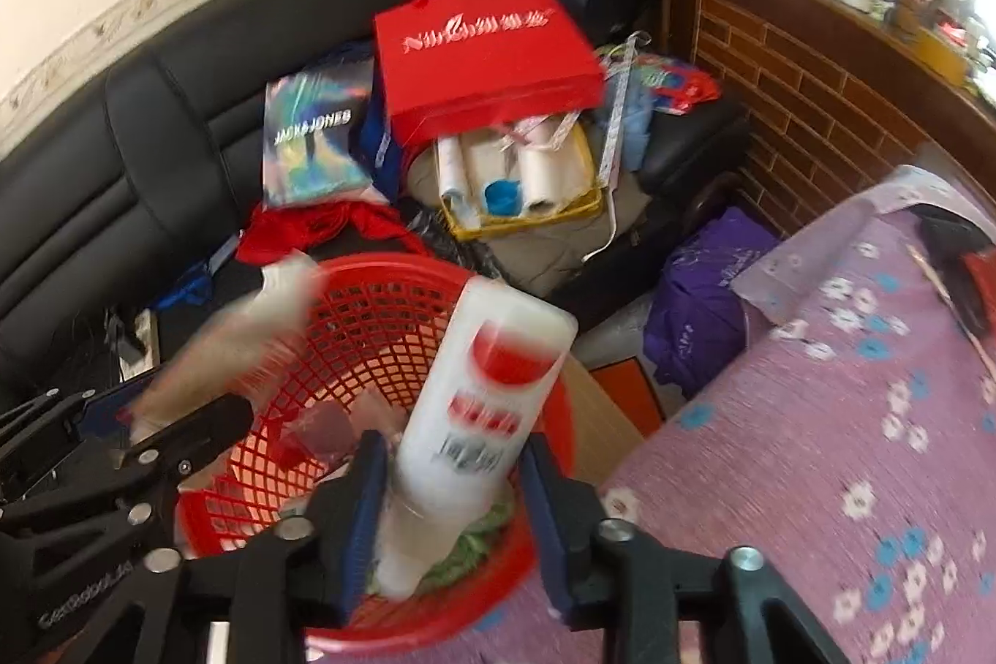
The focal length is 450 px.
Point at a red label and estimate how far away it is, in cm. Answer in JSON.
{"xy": [512, 358], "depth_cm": 9.9}
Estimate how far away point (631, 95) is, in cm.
72.1
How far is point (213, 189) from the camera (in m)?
0.811
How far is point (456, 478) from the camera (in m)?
0.102
